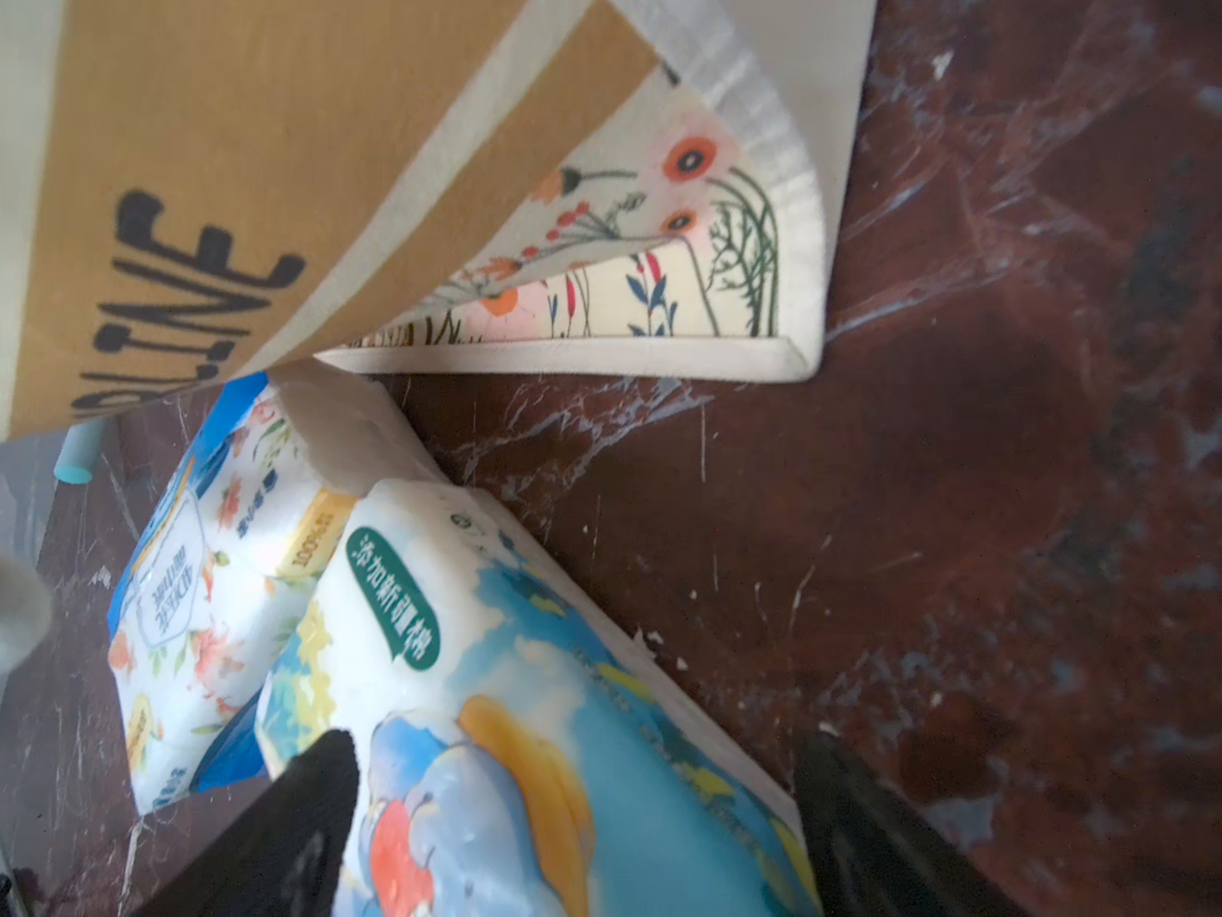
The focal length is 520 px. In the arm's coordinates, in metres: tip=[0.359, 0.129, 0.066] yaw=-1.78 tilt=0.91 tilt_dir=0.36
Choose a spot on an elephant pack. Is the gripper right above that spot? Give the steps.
Elephant pack: pixel (529, 712)
Spot straight below the gripper: (574, 753)
Gap right in the image ≈ -0.008 m
Gap up in the image ≈ 0.005 m
Image right, in the arm's axes = (cos(yaw), sin(yaw)) = (cos(-1.78), sin(-1.78)) = (-0.208, -0.978)
Image up, in the arm's axes = (-sin(yaw), cos(yaw)) = (0.978, -0.208)
Move = gap right * image right + gap up * image up = -0.008 * (-0.208, -0.978) + 0.005 * (0.978, -0.208) = (0.007, 0.007) m
Target = tip + move = (0.359, 0.129) + (0.007, 0.007) = (0.366, 0.136) m
Distance to move = sqrt(0.007^2 + 0.007^2) = 0.010 m
Lined up (within 0.02 m)? 0.010 < 0.02, so yes
